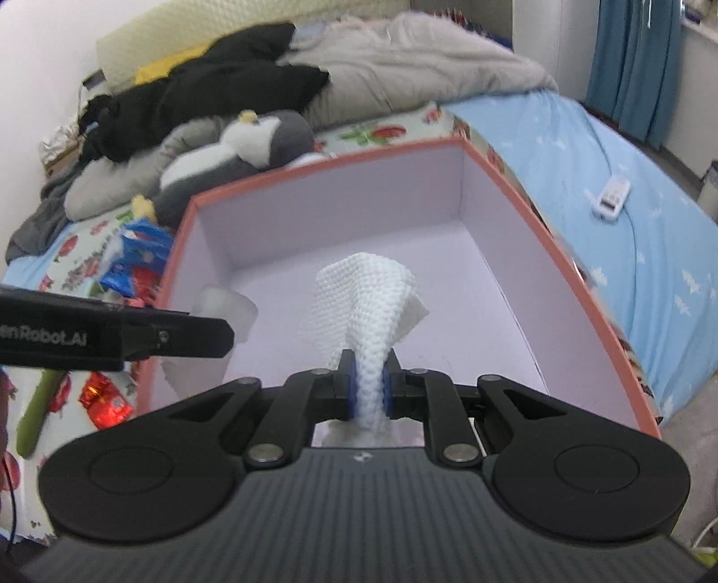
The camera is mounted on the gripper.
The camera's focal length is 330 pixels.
Camera-to-white textured paper towel near (367, 295) range? A rough figure will do.
Close to 15 centimeters.
Give an estimate of the distance between the light blue bedsheet near (628, 269) and the white textured paper towel near (367, 295). A rough figure will do.
Best guess: 36 centimeters.
What's the range from the camera to the light blue bedsheet near (628, 269)? A rough figure will do.
About 32 centimeters from the camera.
How do the spot at pixel (536, 326) and the spot at pixel (475, 211) compare, which is closer to the camera?
Should be the spot at pixel (536, 326).
I need to know which is nearer the camera, the spot at pixel (255, 187) or the spot at pixel (462, 422).
The spot at pixel (462, 422) is in front.
the spot at pixel (596, 144) vs the spot at pixel (132, 256), which is further away
The spot at pixel (596, 144), it's more distant.
Checking: how far is the spot at pixel (115, 119) from my camera right now? A rough figure will do.
About 56 centimeters from the camera.
